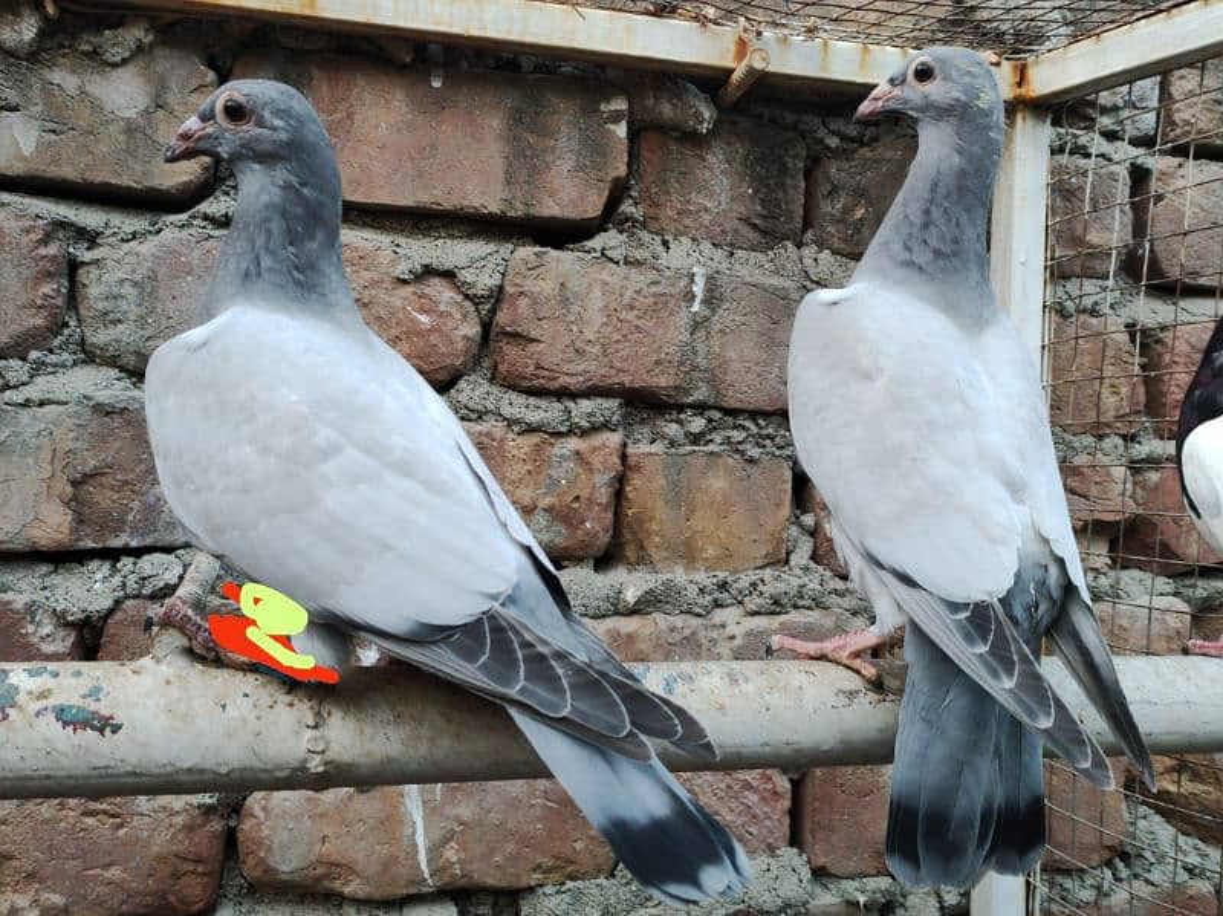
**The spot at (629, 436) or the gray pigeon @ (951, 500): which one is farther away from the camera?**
It would be the spot at (629, 436).

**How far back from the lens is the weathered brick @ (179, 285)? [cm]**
Around 77.4 centimetres.

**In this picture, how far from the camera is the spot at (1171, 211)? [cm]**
The camera is 90.0 centimetres from the spot at (1171, 211).

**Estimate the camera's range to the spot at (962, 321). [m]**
Around 0.761 metres.

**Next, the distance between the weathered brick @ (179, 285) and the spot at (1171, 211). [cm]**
Roughly 51.5 centimetres.

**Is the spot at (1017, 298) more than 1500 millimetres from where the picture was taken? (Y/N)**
N

